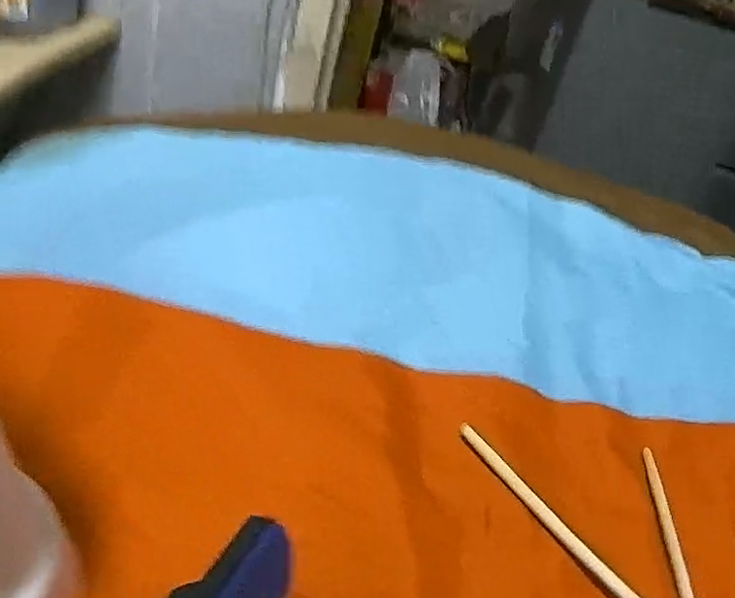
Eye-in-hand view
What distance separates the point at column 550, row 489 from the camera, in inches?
Roughly 7.9 inches
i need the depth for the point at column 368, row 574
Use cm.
Roughly 16.6 centimeters
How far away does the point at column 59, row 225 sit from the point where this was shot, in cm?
Roughly 25.8 centimeters
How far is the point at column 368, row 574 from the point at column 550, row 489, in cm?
Roughly 7.6 centimeters
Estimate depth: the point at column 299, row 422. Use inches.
Roughly 8.1 inches
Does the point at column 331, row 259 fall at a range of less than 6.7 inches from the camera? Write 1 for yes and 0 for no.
0
